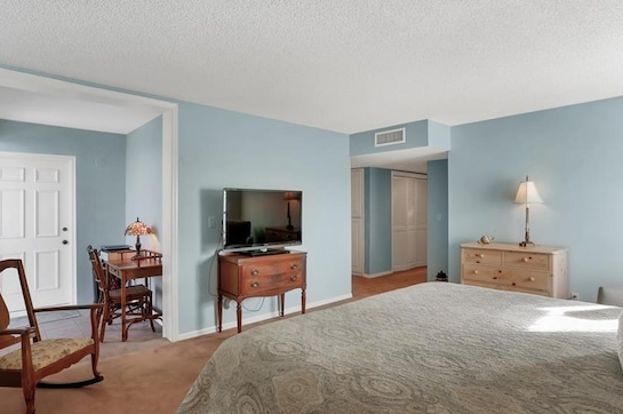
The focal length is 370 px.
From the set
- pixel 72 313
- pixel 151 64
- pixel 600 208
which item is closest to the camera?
pixel 151 64

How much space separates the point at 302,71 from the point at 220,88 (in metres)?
0.86

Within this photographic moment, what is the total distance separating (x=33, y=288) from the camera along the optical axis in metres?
4.86

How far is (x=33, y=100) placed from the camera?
12.7 ft

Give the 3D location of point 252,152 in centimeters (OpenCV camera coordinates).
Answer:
(-68, -62, 426)

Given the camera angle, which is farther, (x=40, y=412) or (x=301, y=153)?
(x=301, y=153)

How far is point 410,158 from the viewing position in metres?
5.55

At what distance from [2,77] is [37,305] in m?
3.37

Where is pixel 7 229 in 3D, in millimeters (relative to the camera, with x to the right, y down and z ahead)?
(-3815, 279, 4692)

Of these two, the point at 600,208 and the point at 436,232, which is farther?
the point at 436,232

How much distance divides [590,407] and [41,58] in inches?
140

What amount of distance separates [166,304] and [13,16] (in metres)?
2.63

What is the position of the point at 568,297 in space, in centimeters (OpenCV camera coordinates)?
(268, 95, 383)

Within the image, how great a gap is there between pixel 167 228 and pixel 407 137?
9.93ft

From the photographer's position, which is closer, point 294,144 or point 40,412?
point 40,412

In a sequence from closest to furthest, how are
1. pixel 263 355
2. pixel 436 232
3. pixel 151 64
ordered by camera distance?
1. pixel 263 355
2. pixel 151 64
3. pixel 436 232

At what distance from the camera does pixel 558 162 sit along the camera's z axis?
154 inches

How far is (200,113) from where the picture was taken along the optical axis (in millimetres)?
3853

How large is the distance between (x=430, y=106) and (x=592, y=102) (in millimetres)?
1573

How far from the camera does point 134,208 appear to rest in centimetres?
517

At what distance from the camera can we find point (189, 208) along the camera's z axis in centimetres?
377

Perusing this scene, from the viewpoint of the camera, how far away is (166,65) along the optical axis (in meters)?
2.78

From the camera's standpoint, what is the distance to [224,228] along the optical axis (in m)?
3.70
